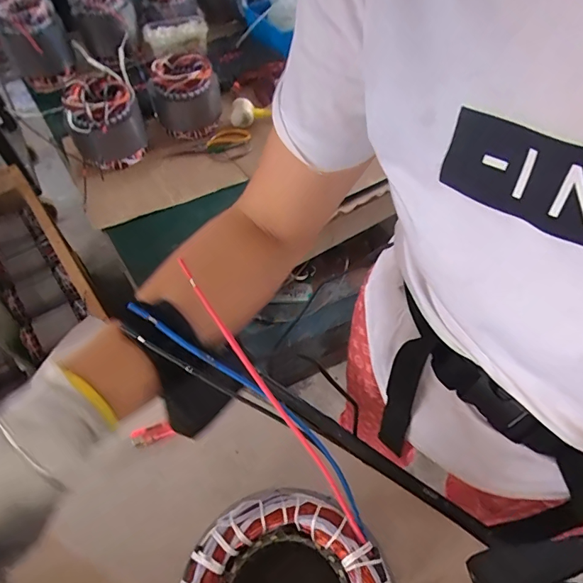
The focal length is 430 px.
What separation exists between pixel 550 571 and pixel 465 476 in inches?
5.22

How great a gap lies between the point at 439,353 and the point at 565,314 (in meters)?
0.136

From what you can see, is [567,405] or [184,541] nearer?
[567,405]

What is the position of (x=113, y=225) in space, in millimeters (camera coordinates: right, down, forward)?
(-343, -128, 823)

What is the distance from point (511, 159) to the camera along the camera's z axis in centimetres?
20.3

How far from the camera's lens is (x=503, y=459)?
351 millimetres

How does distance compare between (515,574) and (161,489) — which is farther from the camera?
(161,489)

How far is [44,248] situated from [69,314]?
0.323 meters

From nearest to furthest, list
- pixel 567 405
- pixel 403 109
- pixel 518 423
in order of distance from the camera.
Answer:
pixel 403 109
pixel 567 405
pixel 518 423

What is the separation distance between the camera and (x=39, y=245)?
1330 mm

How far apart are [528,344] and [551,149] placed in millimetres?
111

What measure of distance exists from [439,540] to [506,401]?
0.209m

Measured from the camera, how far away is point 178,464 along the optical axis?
1.587 feet

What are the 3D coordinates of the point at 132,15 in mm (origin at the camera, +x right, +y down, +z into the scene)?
(-476, -824, 1276)

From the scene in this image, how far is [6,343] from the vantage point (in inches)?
42.01

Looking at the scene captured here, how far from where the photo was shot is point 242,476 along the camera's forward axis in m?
0.493

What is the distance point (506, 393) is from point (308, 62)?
26.5 centimetres

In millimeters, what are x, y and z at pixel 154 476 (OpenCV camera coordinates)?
(-151, 204, 470)

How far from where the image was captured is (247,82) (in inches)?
44.41

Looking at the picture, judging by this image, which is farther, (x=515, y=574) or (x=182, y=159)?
(x=182, y=159)

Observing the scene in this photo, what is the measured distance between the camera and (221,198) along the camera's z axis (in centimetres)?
89.0

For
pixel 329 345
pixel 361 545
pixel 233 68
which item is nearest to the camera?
pixel 361 545

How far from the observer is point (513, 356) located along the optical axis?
0.260 metres
